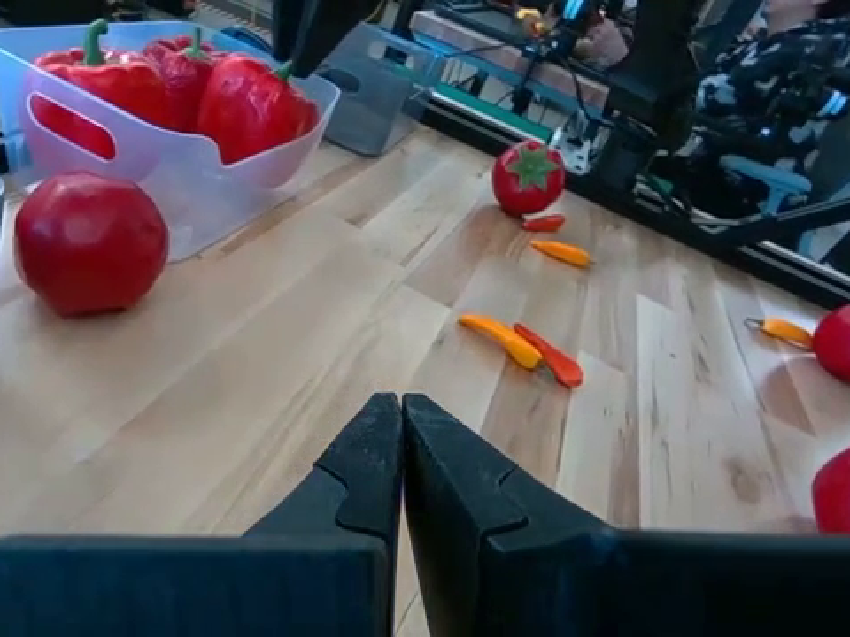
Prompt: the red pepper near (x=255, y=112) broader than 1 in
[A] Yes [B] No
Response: A

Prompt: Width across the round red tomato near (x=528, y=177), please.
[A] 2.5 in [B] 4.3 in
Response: A

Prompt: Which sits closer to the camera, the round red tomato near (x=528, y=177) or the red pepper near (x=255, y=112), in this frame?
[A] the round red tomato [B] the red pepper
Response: B

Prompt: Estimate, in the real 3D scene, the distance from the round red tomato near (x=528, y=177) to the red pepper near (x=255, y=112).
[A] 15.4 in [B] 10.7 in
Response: B

